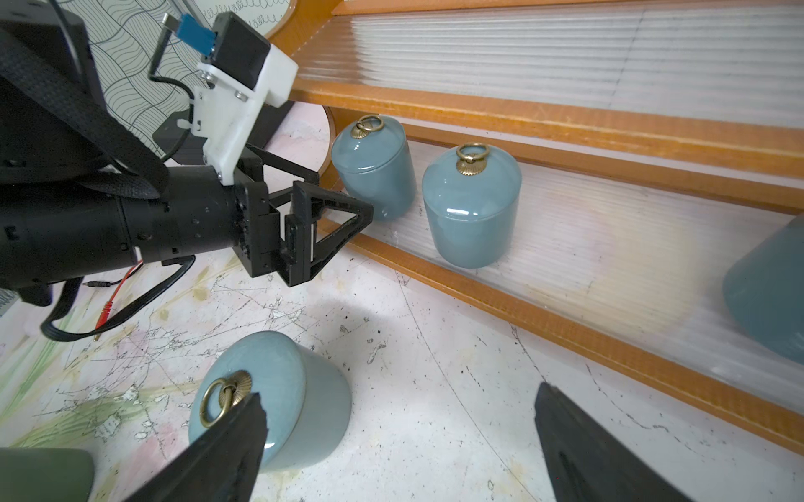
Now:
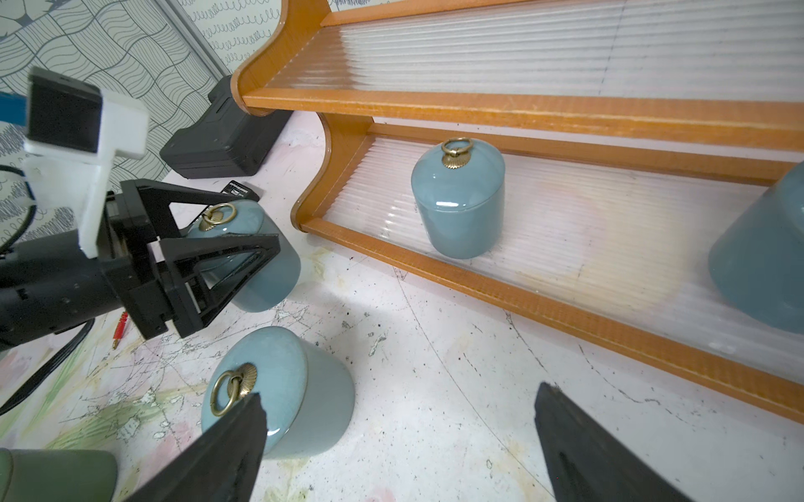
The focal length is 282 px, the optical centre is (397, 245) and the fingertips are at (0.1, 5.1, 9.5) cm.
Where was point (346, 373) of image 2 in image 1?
[343, 381]
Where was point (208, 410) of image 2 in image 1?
[198, 420]
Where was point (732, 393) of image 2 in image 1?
[742, 425]
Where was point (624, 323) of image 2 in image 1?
[633, 346]
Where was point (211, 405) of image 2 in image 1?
[200, 415]
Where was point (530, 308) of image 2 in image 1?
[539, 324]
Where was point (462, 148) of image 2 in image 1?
[478, 155]
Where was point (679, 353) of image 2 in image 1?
[692, 380]
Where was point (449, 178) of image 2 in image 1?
[463, 185]
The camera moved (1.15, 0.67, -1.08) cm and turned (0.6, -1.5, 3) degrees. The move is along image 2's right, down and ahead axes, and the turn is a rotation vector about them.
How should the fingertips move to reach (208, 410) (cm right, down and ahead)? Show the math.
Same point in image 1: (198, 420)
Lens distortion: small
Without the rotation = (198, 420) rotated by (-0.6, 1.5, -3) degrees = (217, 431)
Parallax in y = 431 - 410 = 21 px
Pixels from centre = 431 - 245 = 186 px
Depth = (focal length · move down - pixels from centre · move ahead) / parallax = (282 · 0.67 - 186 · (-1.08)) / 21 = (188.94 - (-200.88)) / 21 = 389.82 / 21 = 18.6 cm
Right of the camera ≈ -12.5 cm
Down from the camera ≈ 10.2 cm
Offset = (right, down, depth) - fingertips = (-12.5, 10.2, 18.6) - (0.1, 5.1, 9.5) = (-12.6, 5.1, 9.1) cm
Is that point where the fingertips would close? no
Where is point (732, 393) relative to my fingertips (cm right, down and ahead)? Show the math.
Same point in image 1: (742, 425)
Lens distortion: small
Without the rotation = (742, 425) rotated by (-0.6, 1.5, -3) degrees = (773, 416)
Parallax in x = 773 - 732 = 41 px
Pixels from centre = 773 - 397 = 376 px
Depth = (focal length · move right - pixels from centre · move ahead) / parallax = (282 · 1.15 - 376 · (-1.08)) / 41 = (324.3 - (-406.08)) / 41 = 730.38 / 41 = 17.8 cm
Right of the camera ≈ 21.2 cm
Down from the camera ≈ 8.8 cm
Offset = (right, down, depth) - fingertips = (21.2, 8.8, 17.8) - (0.1, 5.1, 9.5) = (21.1, 3.7, 8.3) cm
Is that point where the fingertips would close? no
